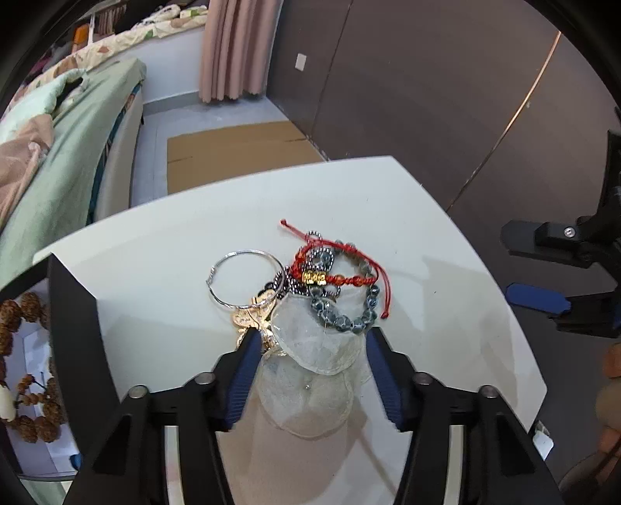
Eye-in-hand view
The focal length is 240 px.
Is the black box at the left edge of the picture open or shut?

It is open.

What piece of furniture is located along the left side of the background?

A bed

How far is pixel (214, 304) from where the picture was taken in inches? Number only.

5.6

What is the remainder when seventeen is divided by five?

The remainder is two when seventeen is divided by five.

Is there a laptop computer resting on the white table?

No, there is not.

